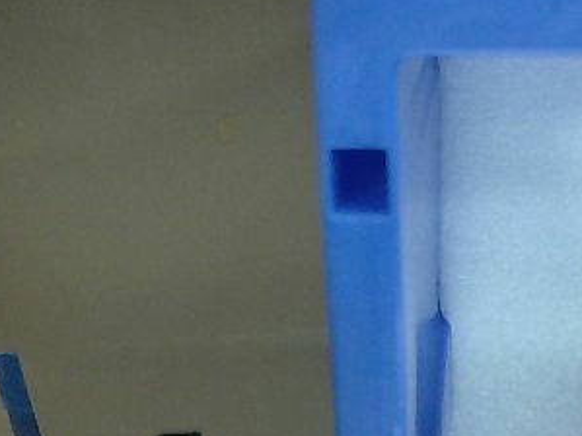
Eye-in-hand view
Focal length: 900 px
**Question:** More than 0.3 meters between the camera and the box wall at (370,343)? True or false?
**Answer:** False

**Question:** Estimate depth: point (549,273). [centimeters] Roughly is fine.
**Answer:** It's 24 centimeters away.

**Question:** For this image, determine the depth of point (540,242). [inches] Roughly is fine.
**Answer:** It's 10 inches away.

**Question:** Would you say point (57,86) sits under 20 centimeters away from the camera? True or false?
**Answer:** False

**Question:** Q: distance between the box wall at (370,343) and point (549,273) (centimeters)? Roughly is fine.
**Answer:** Looks like 12 centimeters.

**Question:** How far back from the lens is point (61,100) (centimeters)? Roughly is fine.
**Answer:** The camera is 29 centimeters from point (61,100).

